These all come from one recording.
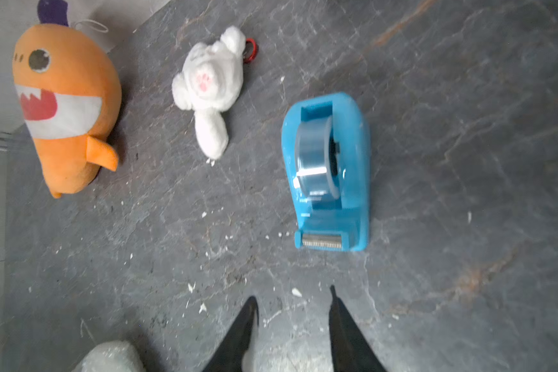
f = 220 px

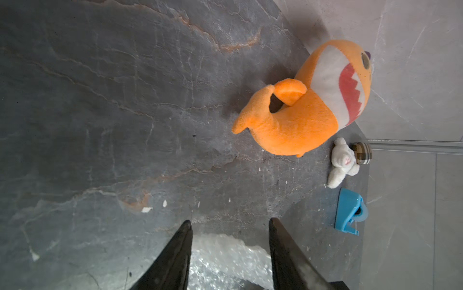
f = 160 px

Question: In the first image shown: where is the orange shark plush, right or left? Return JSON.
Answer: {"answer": "left"}

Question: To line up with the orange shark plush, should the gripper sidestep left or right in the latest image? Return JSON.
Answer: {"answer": "right"}

